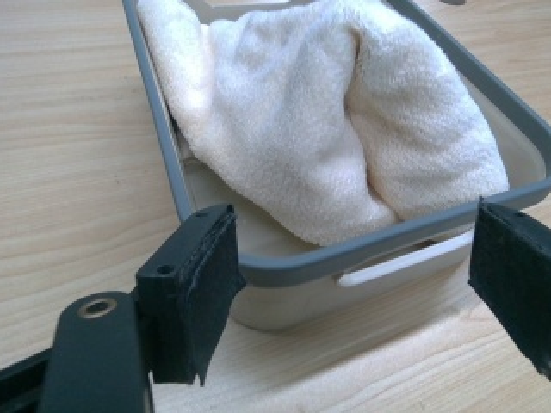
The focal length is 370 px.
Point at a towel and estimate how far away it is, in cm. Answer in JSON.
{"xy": [331, 121], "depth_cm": 16.2}
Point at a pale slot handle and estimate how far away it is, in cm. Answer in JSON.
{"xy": [400, 260], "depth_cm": 17.9}
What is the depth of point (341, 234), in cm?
18.7
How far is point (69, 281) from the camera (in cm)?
20.2
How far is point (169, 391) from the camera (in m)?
0.177
